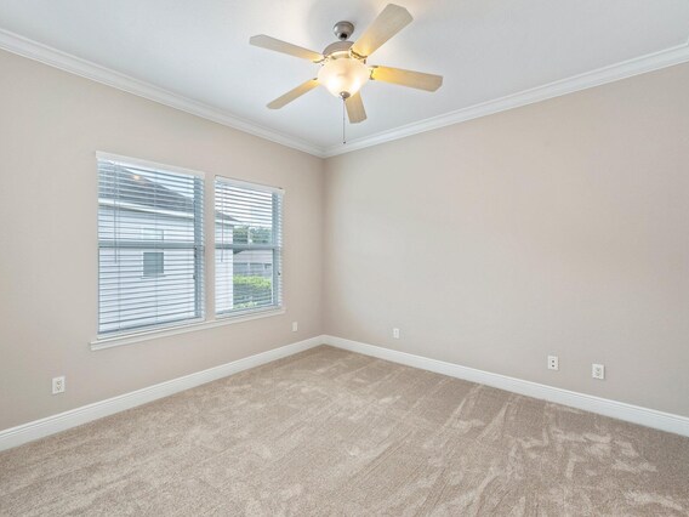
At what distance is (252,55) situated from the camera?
2365 millimetres

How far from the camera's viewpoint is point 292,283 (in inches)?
165

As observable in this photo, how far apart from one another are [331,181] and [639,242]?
317 cm

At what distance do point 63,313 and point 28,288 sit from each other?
28 centimetres

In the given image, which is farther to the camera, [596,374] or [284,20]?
[596,374]

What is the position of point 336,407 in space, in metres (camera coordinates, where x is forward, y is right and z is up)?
(2.81, -0.07, -1.25)

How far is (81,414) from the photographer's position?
95.1 inches

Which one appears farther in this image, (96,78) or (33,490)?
(96,78)

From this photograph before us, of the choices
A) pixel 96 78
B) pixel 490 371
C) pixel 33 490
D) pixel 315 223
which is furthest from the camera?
pixel 315 223

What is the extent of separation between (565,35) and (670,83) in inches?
37.1

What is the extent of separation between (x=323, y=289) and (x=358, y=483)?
2863mm

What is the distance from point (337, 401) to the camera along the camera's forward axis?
292cm

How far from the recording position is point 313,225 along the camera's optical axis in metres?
4.46

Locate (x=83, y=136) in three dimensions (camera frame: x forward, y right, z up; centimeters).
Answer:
(244, -198, 92)

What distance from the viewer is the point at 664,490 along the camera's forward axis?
1909 millimetres

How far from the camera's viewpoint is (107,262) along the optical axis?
259 cm

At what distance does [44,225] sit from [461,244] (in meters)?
3.51

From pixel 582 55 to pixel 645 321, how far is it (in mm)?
1983

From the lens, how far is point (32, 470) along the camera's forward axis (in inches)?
75.0

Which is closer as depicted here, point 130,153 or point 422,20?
point 422,20

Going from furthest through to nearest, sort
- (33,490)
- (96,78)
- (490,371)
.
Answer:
(490,371), (96,78), (33,490)

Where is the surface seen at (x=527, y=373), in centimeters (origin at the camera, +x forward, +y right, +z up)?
(310, 163, -103)

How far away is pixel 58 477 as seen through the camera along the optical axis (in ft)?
6.08
